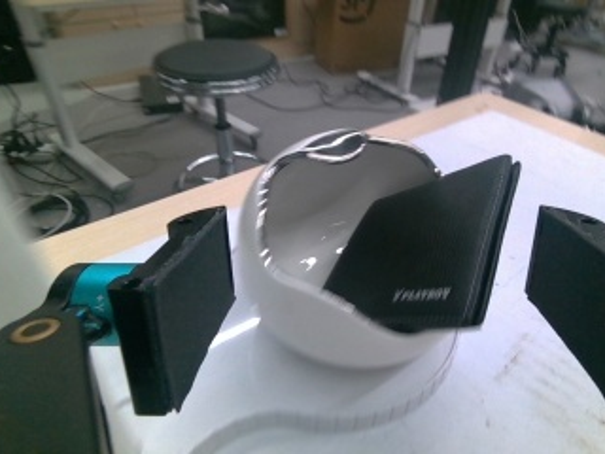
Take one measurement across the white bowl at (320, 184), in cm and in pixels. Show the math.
Physical span ~ 12.3 cm
Opposite edges: (334, 131), (343, 365)
Apparent span = sqrt((343 - 334)**2 + (365 - 131)**2) = 234 px
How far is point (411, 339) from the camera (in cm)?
18.7
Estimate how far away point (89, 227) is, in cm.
35.2
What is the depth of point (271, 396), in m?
0.21
